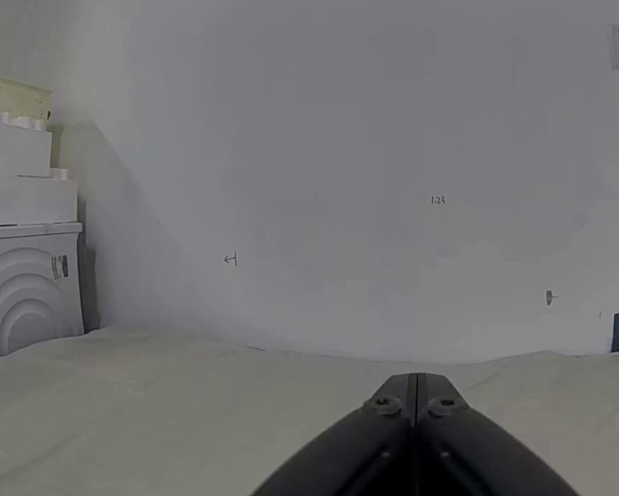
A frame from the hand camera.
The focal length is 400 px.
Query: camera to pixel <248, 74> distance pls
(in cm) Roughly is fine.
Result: ~123 cm.
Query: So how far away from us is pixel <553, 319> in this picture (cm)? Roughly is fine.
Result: ~102 cm.
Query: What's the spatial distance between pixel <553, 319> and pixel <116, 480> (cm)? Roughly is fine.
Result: ~114 cm.
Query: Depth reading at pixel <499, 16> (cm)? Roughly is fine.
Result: ~98 cm.
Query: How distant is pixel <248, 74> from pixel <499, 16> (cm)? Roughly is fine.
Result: ~82 cm.
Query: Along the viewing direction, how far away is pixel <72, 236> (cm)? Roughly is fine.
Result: ~132 cm.
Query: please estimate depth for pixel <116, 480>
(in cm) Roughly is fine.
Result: ~54 cm.
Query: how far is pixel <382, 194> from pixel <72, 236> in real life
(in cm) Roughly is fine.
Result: ~110 cm.
